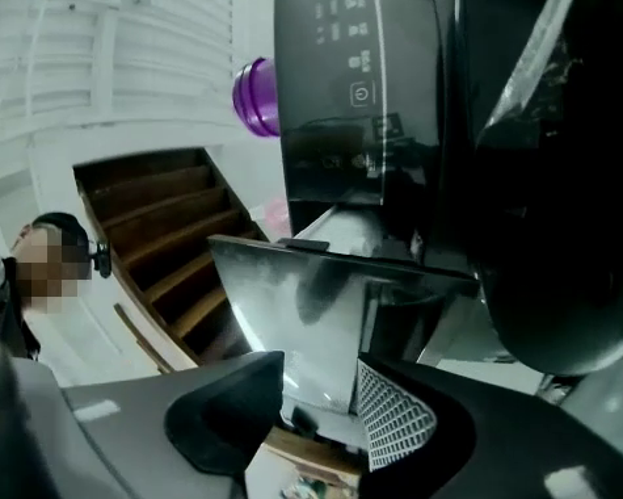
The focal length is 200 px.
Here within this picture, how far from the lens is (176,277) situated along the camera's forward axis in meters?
1.18

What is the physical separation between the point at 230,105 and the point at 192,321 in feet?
7.90

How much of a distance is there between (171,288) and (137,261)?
26.8 cm

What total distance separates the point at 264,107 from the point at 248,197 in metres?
1.63

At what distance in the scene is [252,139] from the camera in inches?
66.12

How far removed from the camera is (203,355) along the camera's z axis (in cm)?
113.3

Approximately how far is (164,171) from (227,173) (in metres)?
0.59

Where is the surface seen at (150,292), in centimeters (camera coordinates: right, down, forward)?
(-100.3, 25.1, 102.9)

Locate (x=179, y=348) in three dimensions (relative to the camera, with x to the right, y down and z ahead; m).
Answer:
(-0.794, 0.576, 0.980)

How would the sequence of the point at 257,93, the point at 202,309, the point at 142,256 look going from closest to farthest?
1. the point at 257,93
2. the point at 142,256
3. the point at 202,309

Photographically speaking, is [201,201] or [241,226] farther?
[241,226]

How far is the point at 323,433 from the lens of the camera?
59.4 centimetres

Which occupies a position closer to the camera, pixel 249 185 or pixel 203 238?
pixel 203 238

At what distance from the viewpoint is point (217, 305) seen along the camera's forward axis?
1.28m

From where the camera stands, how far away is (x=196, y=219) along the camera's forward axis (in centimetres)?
156.2

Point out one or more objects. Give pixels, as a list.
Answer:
- washing machine (353, 74)

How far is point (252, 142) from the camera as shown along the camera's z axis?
1685 mm

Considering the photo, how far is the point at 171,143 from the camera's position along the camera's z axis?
4.359ft
